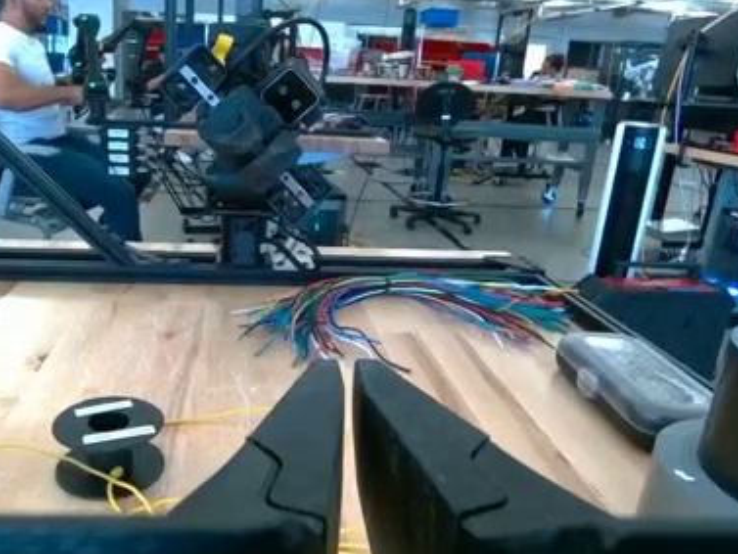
Out of pixel (14,455) and pixel (417,208), the one further from the camera is pixel (417,208).
Out of pixel (83,443) and pixel (200,453), the one further from the camera is pixel (200,453).
Out of pixel (599,390) and pixel (623,259), the one further from the camera is pixel (623,259).
The camera's distance to pixel (151,390) comes out to 48 cm.
